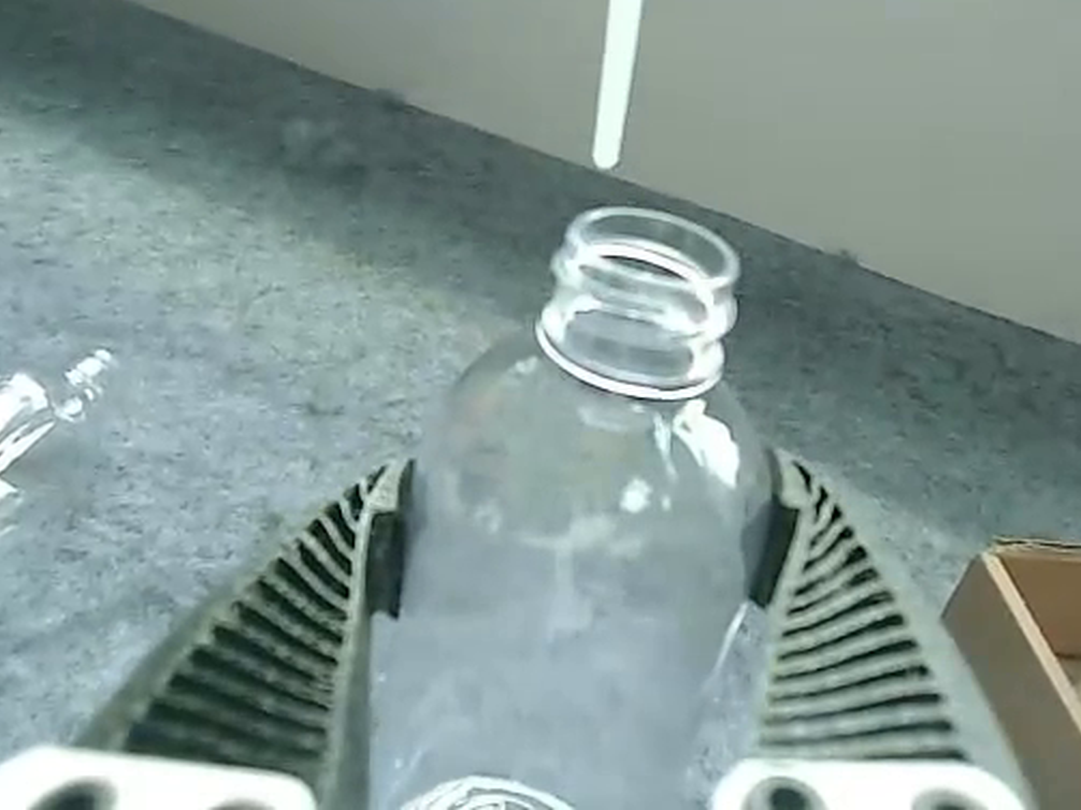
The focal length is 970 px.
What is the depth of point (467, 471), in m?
0.113
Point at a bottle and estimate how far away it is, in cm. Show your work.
Pixel: (592, 478)
Opposite edges: (414, 484), (751, 569)
Size in pixels = sqrt((751 - 414)^2 + (569 - 484)^2) = 348 px
Real size ≈ 4.2 cm
Depth = focal length * real size / size in pixels = 970 * 4.2 / 348 = 11.7 cm
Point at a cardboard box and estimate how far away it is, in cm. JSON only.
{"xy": [1006, 626], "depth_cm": 24.2}
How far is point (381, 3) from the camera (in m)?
0.494
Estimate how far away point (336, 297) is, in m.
0.360
